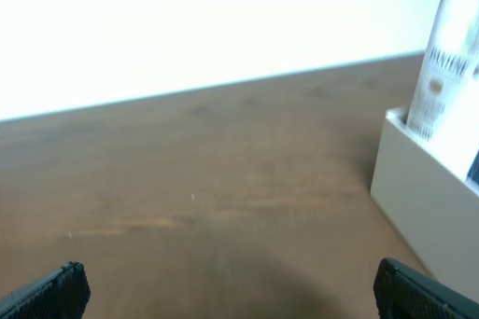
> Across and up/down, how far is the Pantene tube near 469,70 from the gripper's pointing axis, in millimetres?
It's 146 millimetres right and 46 millimetres up in the gripper's frame.
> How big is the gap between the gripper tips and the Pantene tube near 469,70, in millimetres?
My estimate: 191 millimetres.
